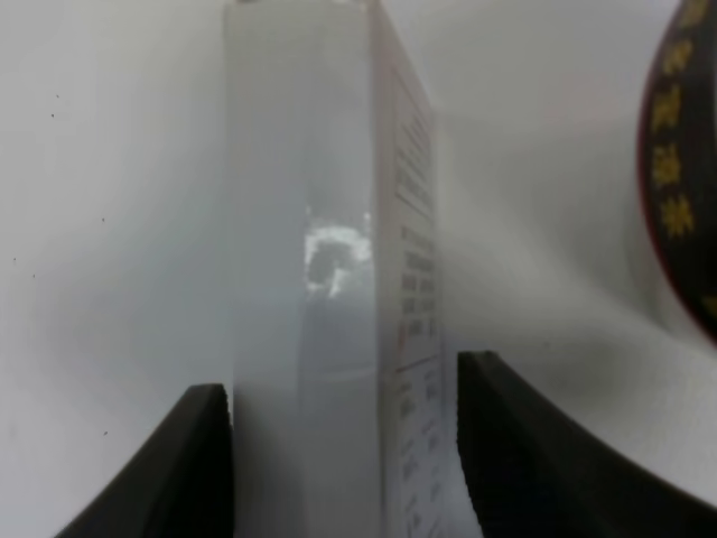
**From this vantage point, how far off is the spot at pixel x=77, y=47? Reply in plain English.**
Measured from the camera, the spot at pixel x=77, y=47 is 22.6 cm away.

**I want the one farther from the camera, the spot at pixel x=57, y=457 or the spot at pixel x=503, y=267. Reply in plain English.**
Comparing how far the spot at pixel x=57, y=457 and the spot at pixel x=503, y=267 are from the camera, the farther is the spot at pixel x=57, y=457.

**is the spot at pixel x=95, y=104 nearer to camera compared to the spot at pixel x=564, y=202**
no

